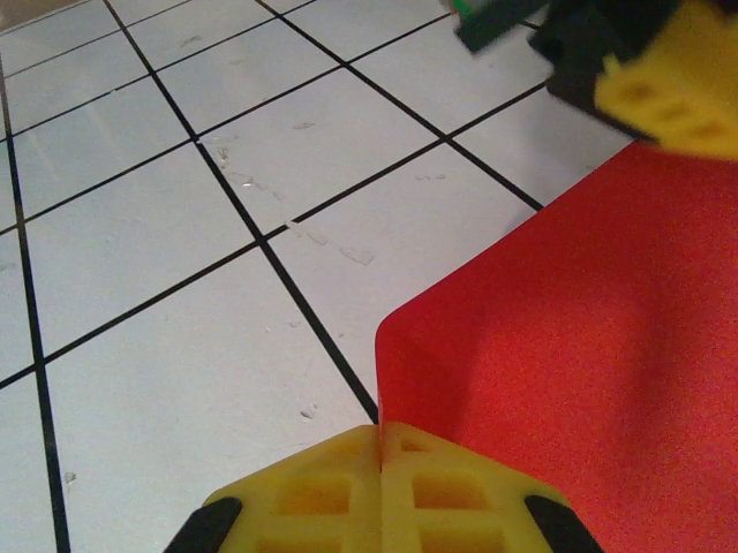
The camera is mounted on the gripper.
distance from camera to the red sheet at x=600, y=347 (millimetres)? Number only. 140
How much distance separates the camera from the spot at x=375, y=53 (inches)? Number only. 11.0
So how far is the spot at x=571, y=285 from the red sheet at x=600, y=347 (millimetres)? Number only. 23
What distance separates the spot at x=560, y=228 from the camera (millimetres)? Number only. 166
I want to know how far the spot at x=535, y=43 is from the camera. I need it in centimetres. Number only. 10.5
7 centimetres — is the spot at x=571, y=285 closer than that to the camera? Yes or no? no
